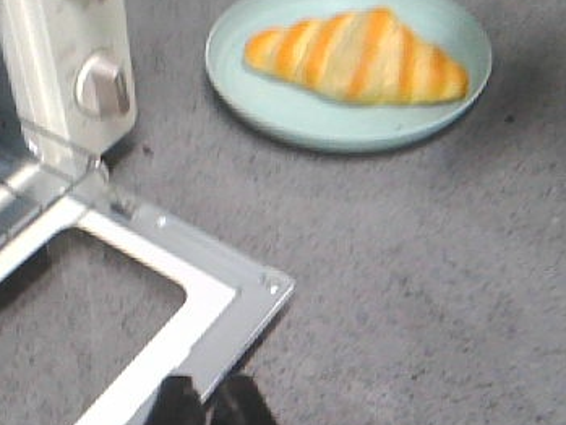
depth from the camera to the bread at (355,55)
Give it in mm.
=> Roughly 542 millimetres.
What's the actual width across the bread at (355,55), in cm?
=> Maybe 6.6 centimetres.
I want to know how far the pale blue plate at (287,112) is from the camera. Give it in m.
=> Close to 0.554 metres.
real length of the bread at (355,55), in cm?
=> close to 14.4 centimetres
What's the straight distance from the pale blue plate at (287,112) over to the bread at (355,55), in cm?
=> That's roughly 5.9 centimetres.
